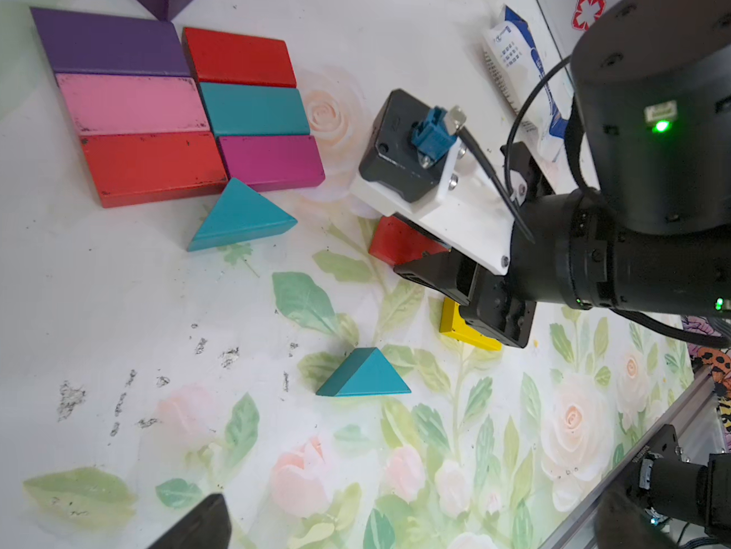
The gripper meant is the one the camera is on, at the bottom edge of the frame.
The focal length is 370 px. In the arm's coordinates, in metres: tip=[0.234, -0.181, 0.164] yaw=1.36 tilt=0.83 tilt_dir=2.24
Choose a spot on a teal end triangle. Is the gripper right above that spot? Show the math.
Teal end triangle: at (245, 216)
Spot straight below the gripper: (264, 426)
Error right in the image ≈ -0.021 m
Error up in the image ≈ 0.110 m
Image right, in the arm's axes = (cos(yaw), sin(yaw)) = (cos(1.36), sin(1.36)) = (0.209, 0.978)
Image up, in the arm's axes = (-sin(yaw), cos(yaw)) = (-0.978, 0.209)
Move = error right × image right + error up × image up = -0.021 × (0.209, 0.978) + 0.110 × (-0.978, 0.209) = (-0.112, 0.002) m
Goal = tip + move = (0.234, -0.181) + (-0.112, 0.002) = (0.122, -0.179) m
Length of the move = √((-0.112)² + 0.002²) = 0.112 m
Lined up (within 0.02 m)? 0.112 ≥ 0.02, so no
